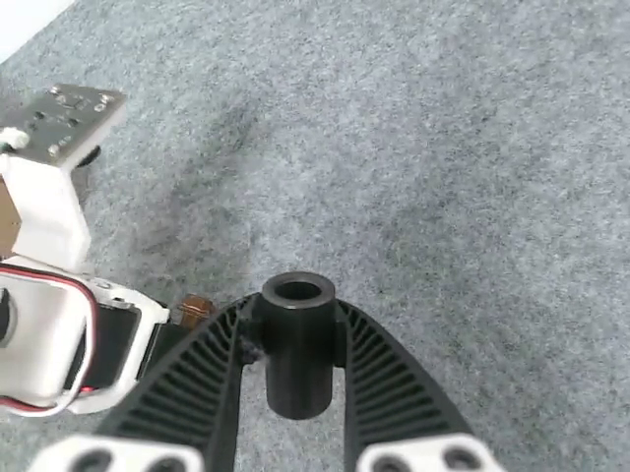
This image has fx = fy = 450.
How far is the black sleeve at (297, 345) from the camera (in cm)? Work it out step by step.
True size ≈ 2.2 cm
Opposite edges: (253, 345), (337, 345)
Size in the image = 337 − 253 = 84 px
Depth = focal length × true size / size in the image = 450 × 2.2 / 84 = 11.8 cm
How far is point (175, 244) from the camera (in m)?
0.28
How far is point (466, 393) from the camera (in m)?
0.20
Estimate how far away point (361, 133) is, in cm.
26.4
